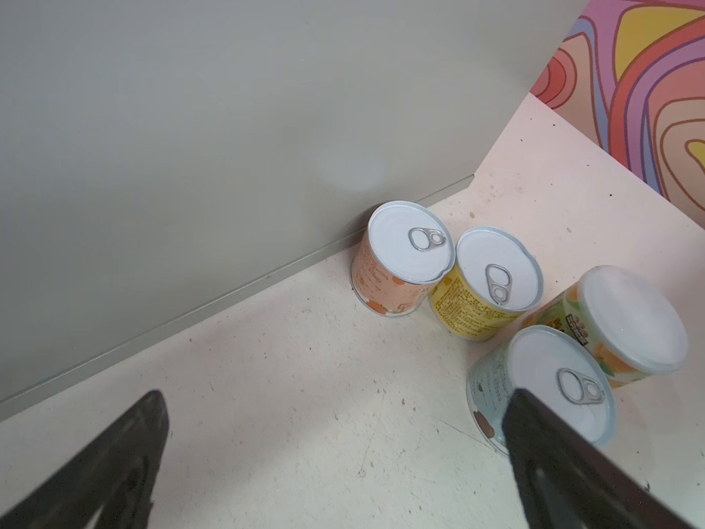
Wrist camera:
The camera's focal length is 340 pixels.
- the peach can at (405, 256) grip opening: 7 cm
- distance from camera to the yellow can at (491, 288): 27 cm
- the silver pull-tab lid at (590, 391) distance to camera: 24 cm
